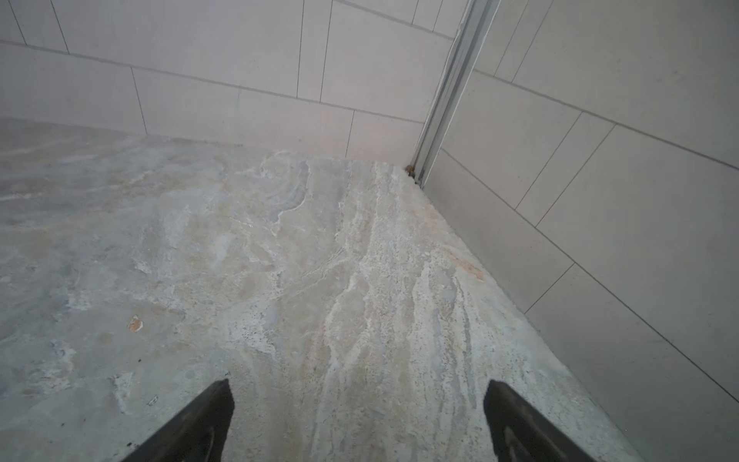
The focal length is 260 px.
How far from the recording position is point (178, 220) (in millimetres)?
255

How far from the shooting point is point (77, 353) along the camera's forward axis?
6.12 inches

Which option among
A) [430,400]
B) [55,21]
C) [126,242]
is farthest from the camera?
[55,21]

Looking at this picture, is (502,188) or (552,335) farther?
(502,188)

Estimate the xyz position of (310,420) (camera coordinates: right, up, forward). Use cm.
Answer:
(-2.8, -9.8, 15.9)

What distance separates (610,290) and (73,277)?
47.4 cm

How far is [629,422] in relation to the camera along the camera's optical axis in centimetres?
25.2

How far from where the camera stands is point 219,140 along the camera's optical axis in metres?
0.42

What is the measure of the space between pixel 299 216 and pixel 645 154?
0.35 meters

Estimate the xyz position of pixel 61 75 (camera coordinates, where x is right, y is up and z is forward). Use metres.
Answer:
(-0.368, 0.206, 0.326)

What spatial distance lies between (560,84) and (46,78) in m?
0.63

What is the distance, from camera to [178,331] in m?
0.18

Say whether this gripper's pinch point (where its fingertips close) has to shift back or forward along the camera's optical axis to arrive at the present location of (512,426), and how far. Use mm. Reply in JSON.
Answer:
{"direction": "back", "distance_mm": 20}

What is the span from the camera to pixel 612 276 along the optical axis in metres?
0.26

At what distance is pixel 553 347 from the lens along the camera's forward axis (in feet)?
1.03

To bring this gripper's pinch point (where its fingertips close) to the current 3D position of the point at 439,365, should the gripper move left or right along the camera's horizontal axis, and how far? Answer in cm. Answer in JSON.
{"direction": "right", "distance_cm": 6.8}

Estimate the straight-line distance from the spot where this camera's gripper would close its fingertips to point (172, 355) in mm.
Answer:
139

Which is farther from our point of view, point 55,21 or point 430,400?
point 55,21

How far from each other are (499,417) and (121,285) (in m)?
0.25

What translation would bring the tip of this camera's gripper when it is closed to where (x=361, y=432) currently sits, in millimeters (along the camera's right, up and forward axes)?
(4, -56, 66)

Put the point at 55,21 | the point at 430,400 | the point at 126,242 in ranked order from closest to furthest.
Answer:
the point at 430,400, the point at 126,242, the point at 55,21

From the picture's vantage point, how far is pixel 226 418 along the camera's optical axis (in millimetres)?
89

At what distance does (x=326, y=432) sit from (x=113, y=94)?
1.548 feet

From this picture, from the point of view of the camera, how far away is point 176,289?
20.2 centimetres

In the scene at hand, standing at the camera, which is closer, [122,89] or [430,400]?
[430,400]

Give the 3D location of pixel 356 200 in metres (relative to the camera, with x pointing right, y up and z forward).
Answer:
(0.000, 0.063, 0.365)

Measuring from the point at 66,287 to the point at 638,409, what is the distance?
19.37 inches
